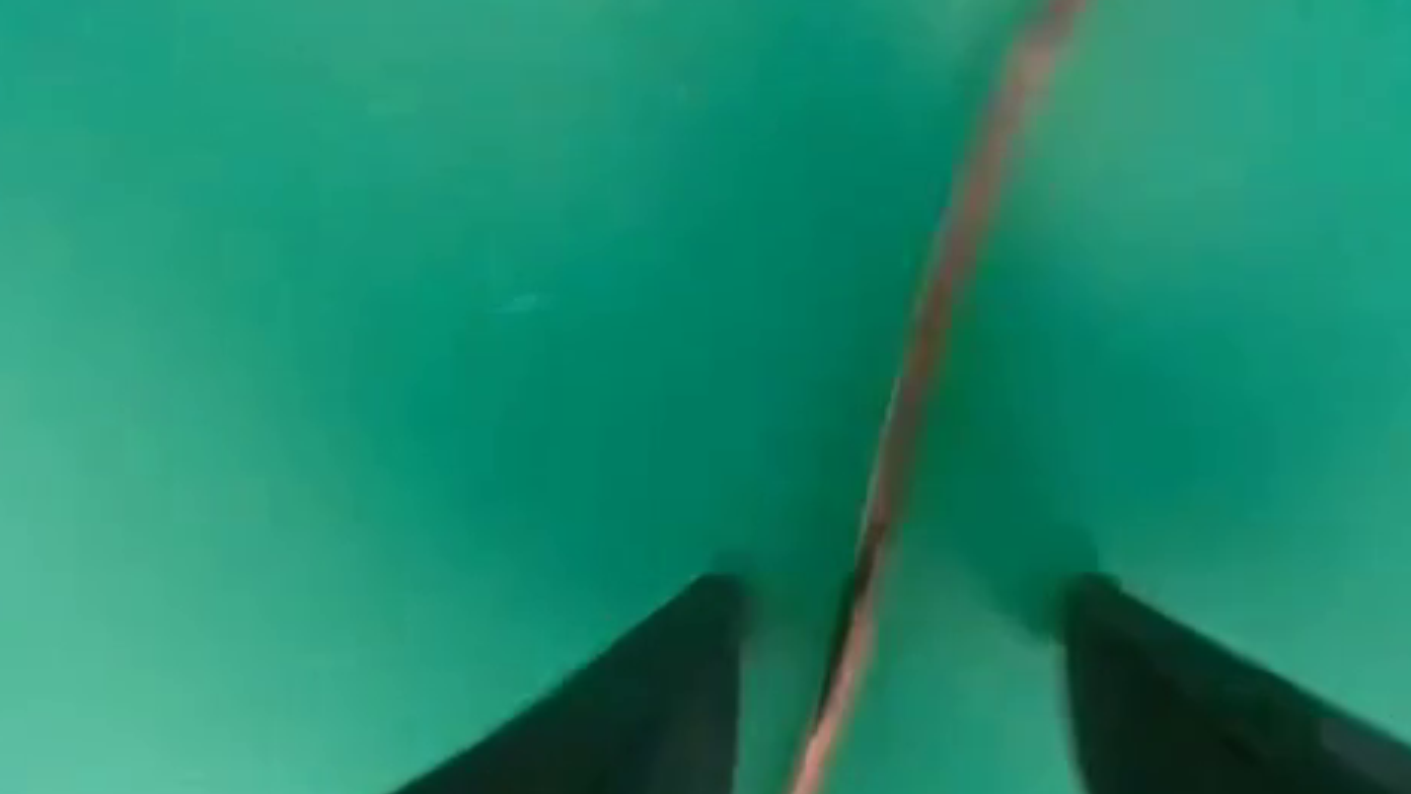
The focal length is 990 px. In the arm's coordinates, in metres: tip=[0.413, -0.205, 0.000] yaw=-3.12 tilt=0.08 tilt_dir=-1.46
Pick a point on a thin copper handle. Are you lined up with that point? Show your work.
Thin copper handle: at (898, 439)
Where the gripper would land: (904, 606)
Offset right in the picture ~ -0.002 m
Offset up in the picture ~ 0.020 m
Picture right, in the arm's axes = (cos(yaw), sin(yaw)) = (cos(-3.12), sin(-3.12)) = (-1.000, -0.022)
Picture up, in the arm's axes = (-sin(yaw), cos(yaw)) = (0.022, -1.000)
Move = offset right * picture right + offset up * picture up = -0.002 * (-1.000, -0.022) + 0.020 * (0.022, -1.000) = (0.002, -0.020) m
Goal = tip + move = (0.413, -0.205) + (0.002, -0.020) = (0.415, -0.225) m
Length of the move = sqrt(0.002**2 + (-0.020)**2) = 0.02010 m
Lined up (within 0.02 m)? 0.02010 >= 0.02, so no
